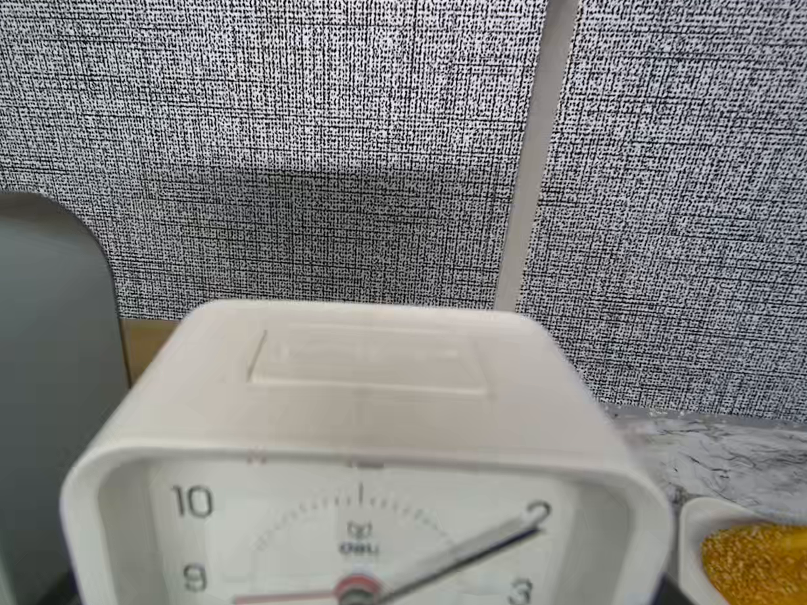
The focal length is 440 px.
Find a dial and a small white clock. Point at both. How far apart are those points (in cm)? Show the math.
Dial: at (340, 574), depth ≈ 6.9 cm
Small white clock: at (362, 500), depth ≈ 6.4 cm
Gap in the image plane ≈ 1.3 cm
Depth gap = 6.9 − 6.4 = 0.5 cm
Distance = √(gap in the image plane² + depth gap²) = √(1.3² + 0.5²) = 1.4 cm
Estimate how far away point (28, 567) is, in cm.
8.8
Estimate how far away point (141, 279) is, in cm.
45.8
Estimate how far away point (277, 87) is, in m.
0.388
